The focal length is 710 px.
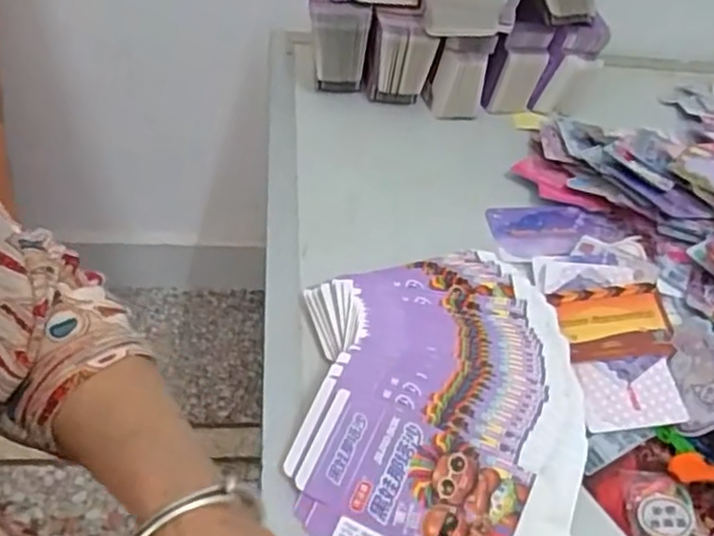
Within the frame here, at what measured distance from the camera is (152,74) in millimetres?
1255

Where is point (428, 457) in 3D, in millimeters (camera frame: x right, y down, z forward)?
(40, 107, 399)

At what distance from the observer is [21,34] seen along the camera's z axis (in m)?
1.230

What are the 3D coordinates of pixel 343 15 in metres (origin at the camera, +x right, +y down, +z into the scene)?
(-0.013, -0.238, 0.674)

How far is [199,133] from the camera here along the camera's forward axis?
4.039 ft

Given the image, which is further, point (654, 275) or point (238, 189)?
point (238, 189)

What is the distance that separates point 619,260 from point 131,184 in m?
0.989

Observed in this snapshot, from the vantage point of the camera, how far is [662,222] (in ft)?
1.879

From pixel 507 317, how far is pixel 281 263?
17.7 cm

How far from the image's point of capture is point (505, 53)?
2.309ft

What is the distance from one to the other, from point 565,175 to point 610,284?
14.0 centimetres

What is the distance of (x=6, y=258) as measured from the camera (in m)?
0.287

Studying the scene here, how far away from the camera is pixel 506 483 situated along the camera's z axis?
0.391 metres

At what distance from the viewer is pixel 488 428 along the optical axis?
1.350 ft

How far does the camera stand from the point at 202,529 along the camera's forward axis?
0.873ft

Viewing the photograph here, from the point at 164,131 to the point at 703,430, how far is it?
41.03 inches

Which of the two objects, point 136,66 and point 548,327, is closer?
point 548,327

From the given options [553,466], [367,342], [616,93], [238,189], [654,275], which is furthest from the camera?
[238,189]

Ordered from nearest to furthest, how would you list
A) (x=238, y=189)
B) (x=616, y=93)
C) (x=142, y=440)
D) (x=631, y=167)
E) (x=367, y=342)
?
1. (x=142, y=440)
2. (x=367, y=342)
3. (x=631, y=167)
4. (x=616, y=93)
5. (x=238, y=189)

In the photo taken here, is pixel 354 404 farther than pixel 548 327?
No

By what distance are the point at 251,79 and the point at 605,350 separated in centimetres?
81.5

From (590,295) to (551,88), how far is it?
29.6 centimetres

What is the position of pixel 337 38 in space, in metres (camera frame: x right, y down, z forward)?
(-0.019, -0.219, 0.680)
